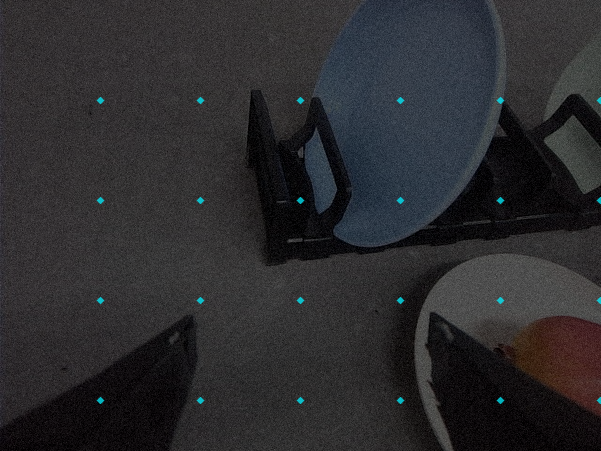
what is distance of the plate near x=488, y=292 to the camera 35.2 cm from the camera.
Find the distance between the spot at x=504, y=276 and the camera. Around 35.7 cm.
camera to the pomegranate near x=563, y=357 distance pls Depth: 25.9 cm.
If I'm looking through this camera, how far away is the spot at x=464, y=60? About 28.2 cm from the camera.
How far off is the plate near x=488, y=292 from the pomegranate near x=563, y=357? That's roughly 9.6 cm.
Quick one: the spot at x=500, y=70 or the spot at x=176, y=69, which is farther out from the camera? The spot at x=176, y=69 is further.
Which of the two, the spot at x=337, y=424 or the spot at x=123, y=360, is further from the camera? The spot at x=337, y=424 is deeper.
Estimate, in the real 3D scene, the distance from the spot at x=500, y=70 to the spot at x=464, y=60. Around 4.4 cm.
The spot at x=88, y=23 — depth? I'd say 50.0 cm.
